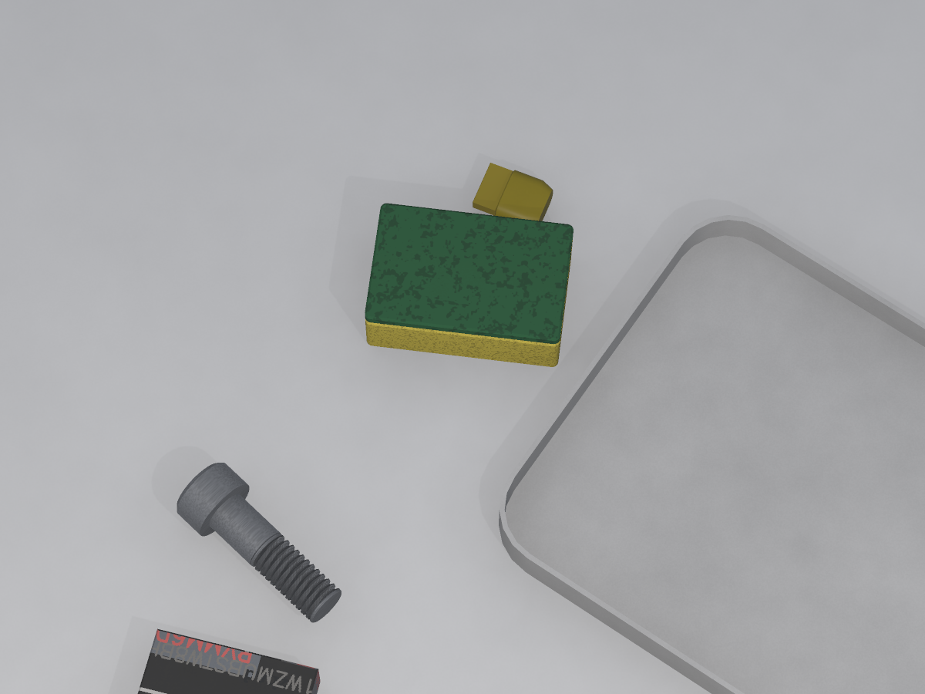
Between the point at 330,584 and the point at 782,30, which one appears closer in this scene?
the point at 330,584

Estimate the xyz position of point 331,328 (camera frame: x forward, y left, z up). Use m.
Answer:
(1.457, 0.061, 0.009)

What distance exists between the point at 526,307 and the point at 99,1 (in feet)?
0.89

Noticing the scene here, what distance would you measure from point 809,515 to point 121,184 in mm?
358

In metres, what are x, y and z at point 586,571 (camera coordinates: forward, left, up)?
(1.411, -0.056, -0.101)

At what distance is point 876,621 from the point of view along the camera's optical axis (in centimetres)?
140.2

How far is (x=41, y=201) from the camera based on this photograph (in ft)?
4.86

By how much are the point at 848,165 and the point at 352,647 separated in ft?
1.08

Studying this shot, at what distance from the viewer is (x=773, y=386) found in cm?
144.4

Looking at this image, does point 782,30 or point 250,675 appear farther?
point 782,30

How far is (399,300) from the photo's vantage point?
142.4cm

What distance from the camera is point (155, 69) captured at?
150.7 centimetres

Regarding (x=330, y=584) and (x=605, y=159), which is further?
(x=605, y=159)

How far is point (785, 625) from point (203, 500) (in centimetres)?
26.5

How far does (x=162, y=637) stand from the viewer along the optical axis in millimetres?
1379

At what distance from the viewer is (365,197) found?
1.48 metres

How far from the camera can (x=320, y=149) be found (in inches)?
58.70
